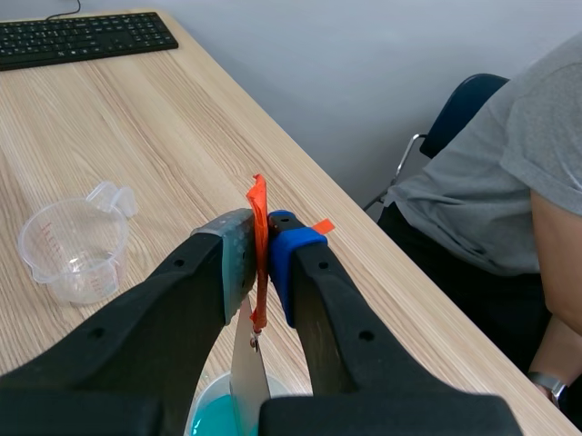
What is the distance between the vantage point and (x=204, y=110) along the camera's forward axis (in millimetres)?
618

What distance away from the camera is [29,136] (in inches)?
19.76

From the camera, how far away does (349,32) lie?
2.607 ft

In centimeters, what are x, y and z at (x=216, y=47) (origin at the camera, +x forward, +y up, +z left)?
(83.5, 39.9, 18.8)

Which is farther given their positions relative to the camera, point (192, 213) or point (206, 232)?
point (192, 213)

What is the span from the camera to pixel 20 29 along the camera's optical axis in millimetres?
614

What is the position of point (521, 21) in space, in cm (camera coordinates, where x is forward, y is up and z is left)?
(75.4, 41.9, -48.4)

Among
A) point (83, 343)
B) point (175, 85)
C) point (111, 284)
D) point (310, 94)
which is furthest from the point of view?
point (310, 94)

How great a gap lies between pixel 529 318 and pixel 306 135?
69.4cm

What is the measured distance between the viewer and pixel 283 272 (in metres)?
0.108

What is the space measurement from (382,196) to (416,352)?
62.5 centimetres

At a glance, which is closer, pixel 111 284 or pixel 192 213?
pixel 111 284

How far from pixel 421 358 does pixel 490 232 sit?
0.318 metres

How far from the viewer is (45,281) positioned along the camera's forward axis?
31.6 centimetres

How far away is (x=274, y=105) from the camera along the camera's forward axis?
0.954 metres

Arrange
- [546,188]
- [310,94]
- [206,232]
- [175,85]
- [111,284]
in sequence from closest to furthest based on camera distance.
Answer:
[206,232] < [111,284] < [546,188] < [175,85] < [310,94]

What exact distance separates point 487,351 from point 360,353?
1.610 ft

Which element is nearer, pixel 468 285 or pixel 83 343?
pixel 83 343

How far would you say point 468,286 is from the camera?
75.0 centimetres

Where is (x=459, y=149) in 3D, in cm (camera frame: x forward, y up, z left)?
(70.4, 13.3, -32.5)

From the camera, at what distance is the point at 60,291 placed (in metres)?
0.354

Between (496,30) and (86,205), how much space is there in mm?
870

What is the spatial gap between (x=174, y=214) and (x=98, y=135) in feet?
0.608
